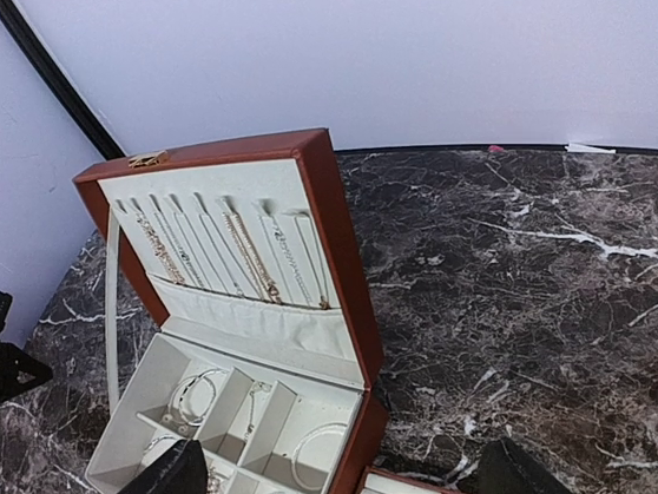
* **claw tip to the jewelry at x=333, y=428 distance (cm):** 23.4
* **fingertip-to-lid lateral offset (cm):** left by 6.9
